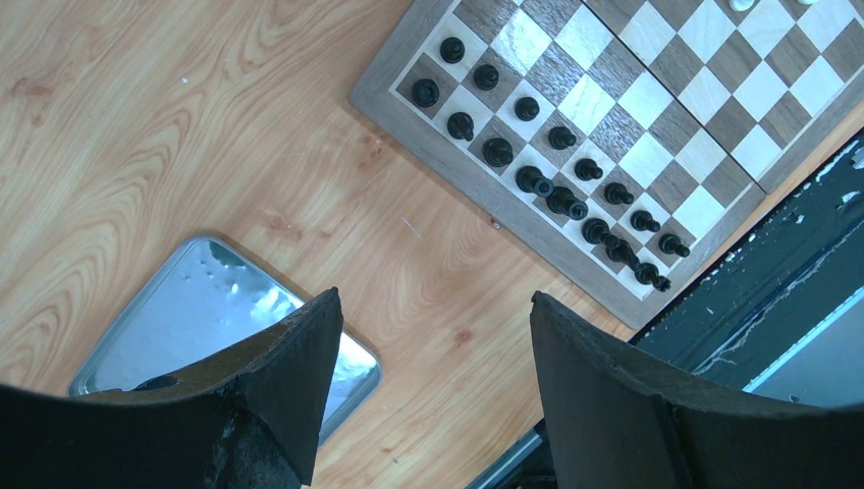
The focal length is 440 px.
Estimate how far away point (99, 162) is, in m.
0.306
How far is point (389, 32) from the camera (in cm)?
29.9
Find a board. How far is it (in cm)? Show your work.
Pixel: (559, 56)
Opposite edges: (494, 217), (629, 50)
Span in the image = √((629 − 494)² + (217 − 50)²) = 215 px
True span ≈ 14.4 cm
Depth = focal length × true span / span in the image = 440 × 14.4 / 215 = 29.5 cm
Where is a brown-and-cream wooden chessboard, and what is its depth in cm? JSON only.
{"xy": [691, 92], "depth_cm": 30.5}
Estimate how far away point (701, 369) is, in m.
0.400
